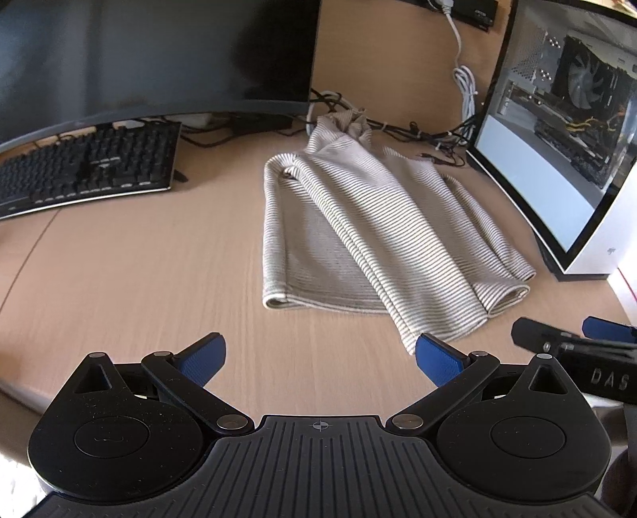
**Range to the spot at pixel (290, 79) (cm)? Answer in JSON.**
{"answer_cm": 33.6}

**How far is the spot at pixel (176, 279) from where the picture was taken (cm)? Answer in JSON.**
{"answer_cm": 26.7}

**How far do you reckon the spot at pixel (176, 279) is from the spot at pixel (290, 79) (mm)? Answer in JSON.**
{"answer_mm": 286}

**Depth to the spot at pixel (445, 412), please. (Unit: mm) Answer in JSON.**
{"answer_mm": 63}

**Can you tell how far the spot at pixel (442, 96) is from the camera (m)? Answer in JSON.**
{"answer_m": 0.544}

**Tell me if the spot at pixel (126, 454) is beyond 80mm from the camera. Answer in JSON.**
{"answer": false}

